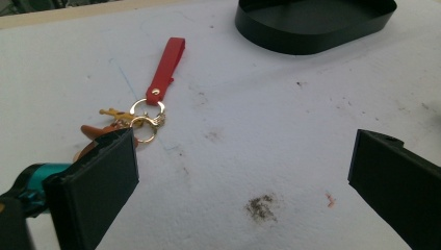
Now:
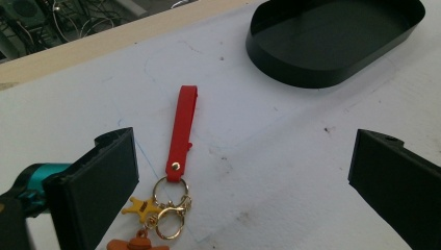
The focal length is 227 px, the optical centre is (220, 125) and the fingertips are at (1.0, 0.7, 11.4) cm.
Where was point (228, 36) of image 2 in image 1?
[220, 12]
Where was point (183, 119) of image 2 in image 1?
[168, 61]
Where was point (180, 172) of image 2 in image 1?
[159, 96]
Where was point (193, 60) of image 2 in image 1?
[186, 25]
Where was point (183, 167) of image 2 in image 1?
[162, 95]
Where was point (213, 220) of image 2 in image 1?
[184, 135]
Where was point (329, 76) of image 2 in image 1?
[305, 42]
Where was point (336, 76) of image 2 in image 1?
[312, 44]
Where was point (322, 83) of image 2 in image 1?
[300, 50]
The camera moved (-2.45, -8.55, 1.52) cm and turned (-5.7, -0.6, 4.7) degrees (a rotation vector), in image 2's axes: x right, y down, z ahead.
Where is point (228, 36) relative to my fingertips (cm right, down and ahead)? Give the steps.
Same point in image 1: (220, 12)
Lens distortion: small
With the camera's turn undone = (220, 12) rotated by (5.7, 0.6, -4.7) degrees = (212, -17)
Shift in y = -17 - 36 = -53 px
Pixels from centre = -17 - 125 = -142 px
Depth = (focal length * move down - pixels from centre * move ahead) / shift = (227 * (-8.55) - (-142) * 1.52) / (-53) = (-1940.85 - (-215.84)) / (-53) = -1725.01 / (-53) = 32.5 cm
Right of the camera = (x - centre x) * depth / focal length = (228 - 220) * 32.5 / 227 = 1.1 cm
Down from the camera = (y - centre y) * depth / focal length = (36 - 125) * 32.5 / 227 = -12.7 cm
Offset = (right, down, depth) - fingertips = (1.1, -12.7, 32.5) - (1.0, 0.7, 11.4) = (0.1, -13.4, 21.1) cm
Would the fingertips close on that exact spot? no
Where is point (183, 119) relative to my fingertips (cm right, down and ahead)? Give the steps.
Same point in image 1: (168, 61)
Lens distortion: small
With the camera's turn undone = (168, 61) rotated by (5.7, 0.6, -4.7) degrees = (163, 41)
Shift in y = 41 - 119 = -78 px
Pixels from centre = 41 - 125 = -84 px
Depth = (focal length * move down - pixels from centre * move ahead) / shift = (227 * (-8.55) - (-84) * 1.52) / (-78) = (-1940.85 - (-127.68)) / (-78) = -1813.17 / (-78) = 23.2 cm
Right of the camera ~ -3.9 cm
Down from the camera ~ -0.5 cm
Offset = (right, down, depth) - fingertips = (-3.9, -0.5, 23.2) - (1.0, 0.7, 11.4) = (-4.9, -1.2, 11.8) cm
Would the fingertips close on that exact spot? no
